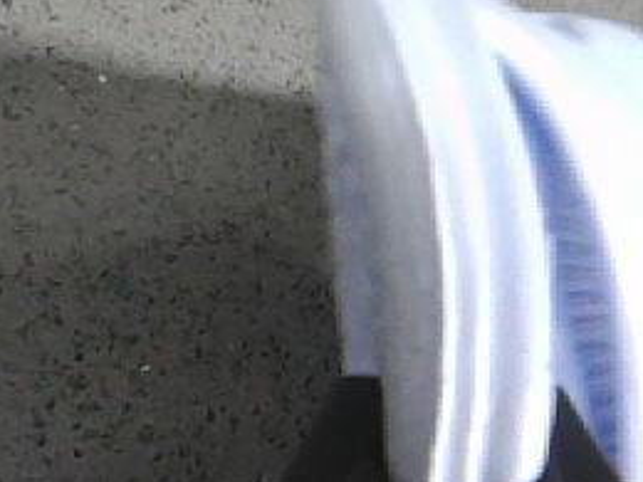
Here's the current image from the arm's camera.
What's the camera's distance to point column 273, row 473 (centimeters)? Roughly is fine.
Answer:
29
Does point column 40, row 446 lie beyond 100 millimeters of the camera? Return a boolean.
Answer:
true
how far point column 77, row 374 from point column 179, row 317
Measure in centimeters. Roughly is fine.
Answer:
3
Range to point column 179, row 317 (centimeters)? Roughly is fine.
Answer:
29
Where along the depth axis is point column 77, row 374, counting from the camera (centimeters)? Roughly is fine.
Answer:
26
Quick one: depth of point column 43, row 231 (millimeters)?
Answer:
266
